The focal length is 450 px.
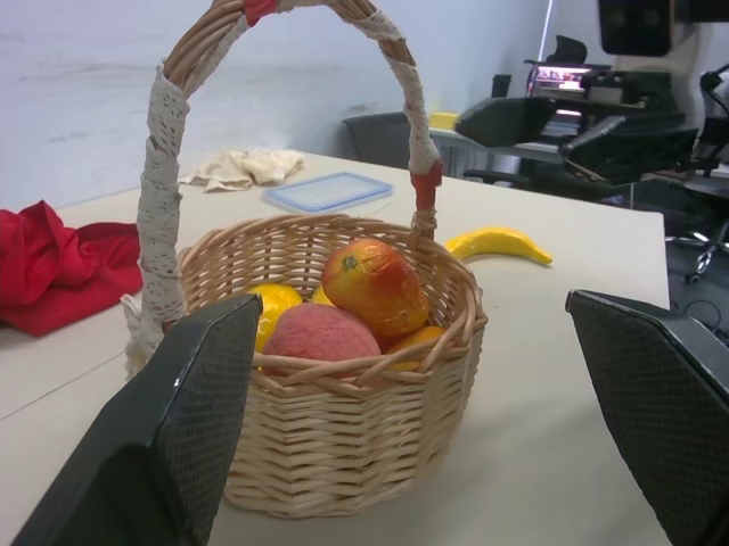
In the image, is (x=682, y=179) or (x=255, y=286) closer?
(x=682, y=179)

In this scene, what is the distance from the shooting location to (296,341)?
0.734 ft

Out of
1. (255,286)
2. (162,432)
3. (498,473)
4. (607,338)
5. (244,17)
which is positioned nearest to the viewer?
(162,432)

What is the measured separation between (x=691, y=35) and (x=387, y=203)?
0.58 meters

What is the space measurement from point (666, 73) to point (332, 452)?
257 mm

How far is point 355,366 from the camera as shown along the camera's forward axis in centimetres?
21.0

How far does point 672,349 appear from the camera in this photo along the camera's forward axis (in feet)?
0.22

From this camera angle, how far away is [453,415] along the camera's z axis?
26.2cm

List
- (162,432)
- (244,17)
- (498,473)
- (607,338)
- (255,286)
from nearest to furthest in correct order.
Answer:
(162,432), (607,338), (244,17), (498,473), (255,286)

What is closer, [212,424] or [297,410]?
[212,424]

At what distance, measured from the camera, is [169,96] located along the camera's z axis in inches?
7.17

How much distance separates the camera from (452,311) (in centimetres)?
30.5

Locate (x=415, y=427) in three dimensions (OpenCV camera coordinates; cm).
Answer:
(3.0, 8.1, 23.9)

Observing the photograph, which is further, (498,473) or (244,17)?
(498,473)

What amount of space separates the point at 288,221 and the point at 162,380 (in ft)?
0.98

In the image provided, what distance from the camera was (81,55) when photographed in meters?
0.73

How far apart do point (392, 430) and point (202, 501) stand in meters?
0.18

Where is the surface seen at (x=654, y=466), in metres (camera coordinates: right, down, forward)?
(0.048, 0.031, 0.072)

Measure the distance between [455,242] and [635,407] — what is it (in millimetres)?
480

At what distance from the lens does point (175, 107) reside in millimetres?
184

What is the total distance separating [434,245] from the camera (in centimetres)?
32.7

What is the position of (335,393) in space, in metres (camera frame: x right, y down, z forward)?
(-0.011, 0.056, 0.212)

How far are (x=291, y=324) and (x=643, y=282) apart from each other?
1.521 feet
